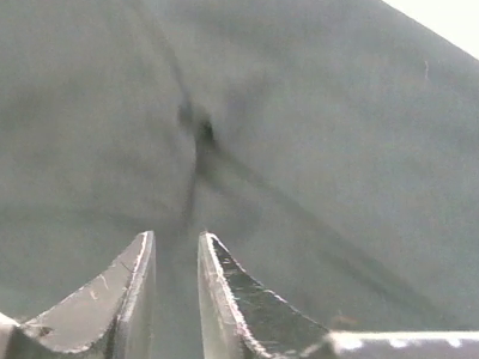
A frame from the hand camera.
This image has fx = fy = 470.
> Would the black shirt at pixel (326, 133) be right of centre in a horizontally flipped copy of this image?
no
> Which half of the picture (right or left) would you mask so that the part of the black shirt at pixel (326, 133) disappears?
right
